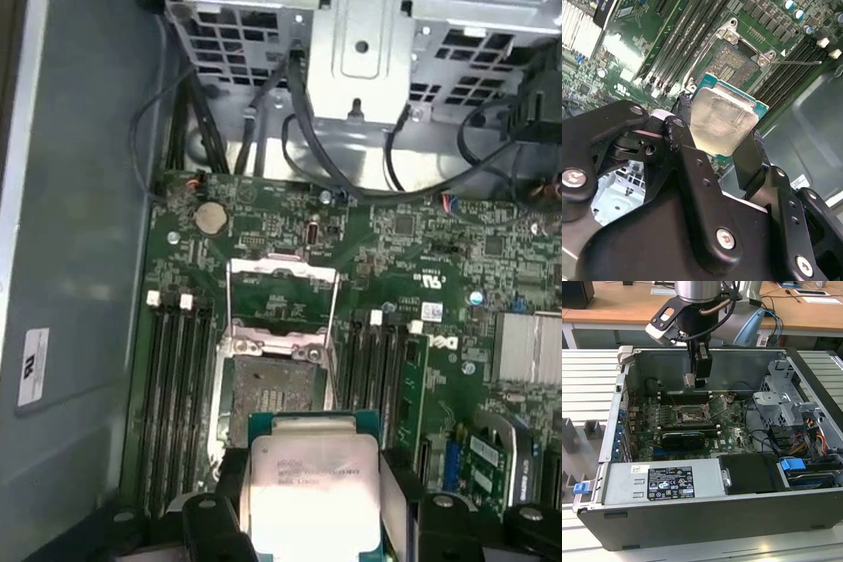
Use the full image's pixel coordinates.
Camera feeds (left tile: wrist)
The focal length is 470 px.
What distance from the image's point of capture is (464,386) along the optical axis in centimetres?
28.8

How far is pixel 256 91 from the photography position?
12.37 inches

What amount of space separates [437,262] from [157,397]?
0.644ft

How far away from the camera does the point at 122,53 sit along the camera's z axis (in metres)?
0.240

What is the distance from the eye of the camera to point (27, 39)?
6.07 inches

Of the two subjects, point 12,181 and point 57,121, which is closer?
point 12,181

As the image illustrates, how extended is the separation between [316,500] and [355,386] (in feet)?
0.457

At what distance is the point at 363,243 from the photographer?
0.971 feet

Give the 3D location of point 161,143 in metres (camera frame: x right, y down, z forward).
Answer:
(-0.081, -0.093, 0.315)

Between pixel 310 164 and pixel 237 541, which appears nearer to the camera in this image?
pixel 237 541

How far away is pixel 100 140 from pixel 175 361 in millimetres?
138

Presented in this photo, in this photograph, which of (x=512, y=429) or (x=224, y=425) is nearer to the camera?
(x=512, y=429)

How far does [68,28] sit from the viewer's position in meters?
0.185

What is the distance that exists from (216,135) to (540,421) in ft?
0.909

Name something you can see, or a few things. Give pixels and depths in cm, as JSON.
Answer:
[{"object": "board", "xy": [443, 269], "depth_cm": 29.3}]

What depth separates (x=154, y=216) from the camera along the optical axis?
0.302 meters

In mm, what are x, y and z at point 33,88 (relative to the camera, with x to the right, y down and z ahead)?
(-82, -64, 154)

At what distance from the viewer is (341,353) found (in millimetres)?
292
